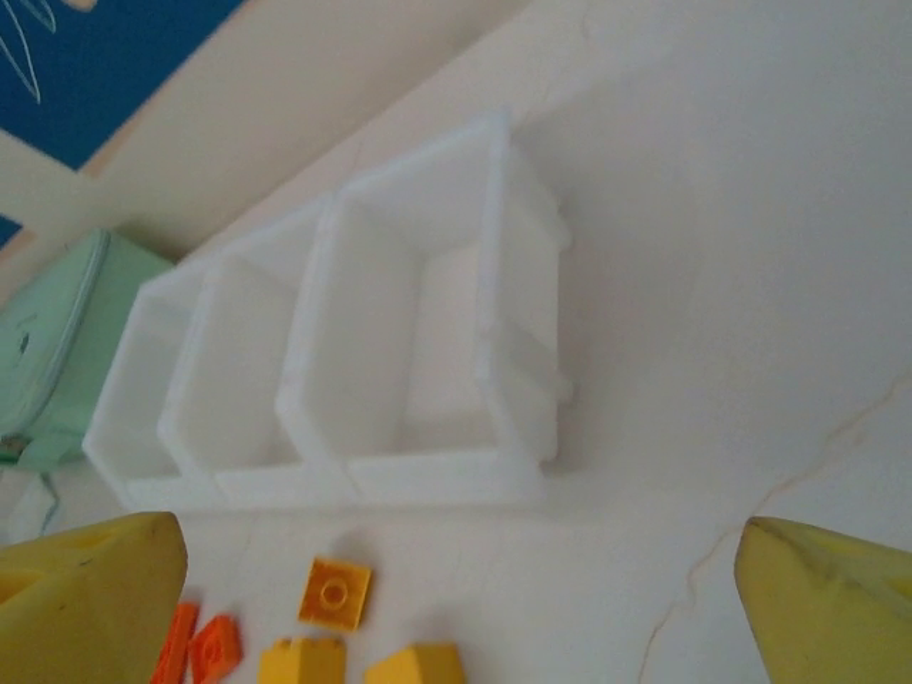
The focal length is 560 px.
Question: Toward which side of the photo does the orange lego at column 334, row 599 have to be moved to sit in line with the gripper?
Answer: Right.

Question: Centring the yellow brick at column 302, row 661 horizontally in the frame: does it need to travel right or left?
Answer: Right.

